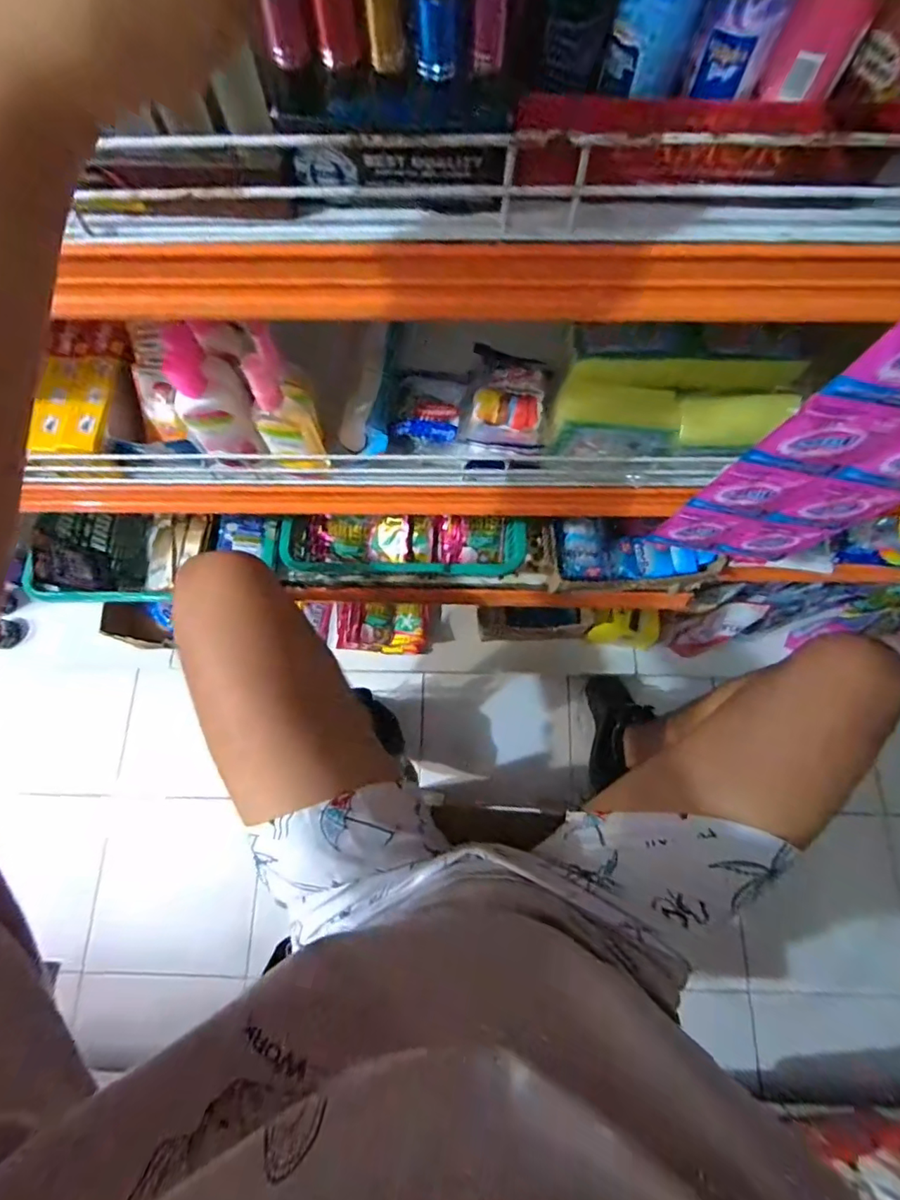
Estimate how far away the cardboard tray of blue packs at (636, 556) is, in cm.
69.3
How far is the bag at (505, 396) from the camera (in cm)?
47.2
